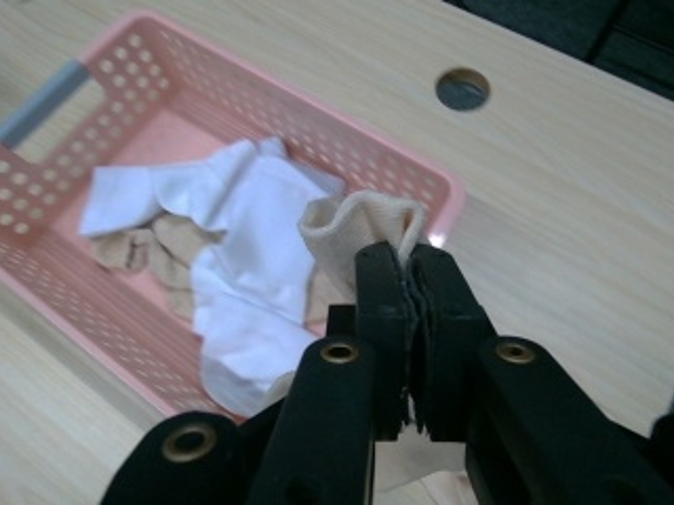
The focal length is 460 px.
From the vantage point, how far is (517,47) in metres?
0.415

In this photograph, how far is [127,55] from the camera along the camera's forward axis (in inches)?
14.34

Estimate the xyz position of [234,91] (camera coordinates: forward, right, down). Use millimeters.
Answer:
(366, -80, -128)

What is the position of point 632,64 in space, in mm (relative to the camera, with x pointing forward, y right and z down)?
(1145, 770, -491)

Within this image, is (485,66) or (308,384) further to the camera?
(485,66)

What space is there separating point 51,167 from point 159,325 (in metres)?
0.148

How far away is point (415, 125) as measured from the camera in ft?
1.299

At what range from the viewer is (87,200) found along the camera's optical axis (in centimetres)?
39.1

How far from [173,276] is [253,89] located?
15.2 cm

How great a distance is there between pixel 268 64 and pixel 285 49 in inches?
0.90

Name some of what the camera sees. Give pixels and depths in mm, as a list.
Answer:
- beige sock [363,224]: 131 mm

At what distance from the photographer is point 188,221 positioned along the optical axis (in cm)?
35.0

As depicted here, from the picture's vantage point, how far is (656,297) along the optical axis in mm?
327

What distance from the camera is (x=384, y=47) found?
42.8cm

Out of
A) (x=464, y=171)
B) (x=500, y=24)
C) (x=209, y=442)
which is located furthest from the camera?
(x=500, y=24)

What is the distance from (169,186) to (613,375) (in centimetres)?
35.0

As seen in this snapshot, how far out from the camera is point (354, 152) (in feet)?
1.075

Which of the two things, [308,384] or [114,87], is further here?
[114,87]
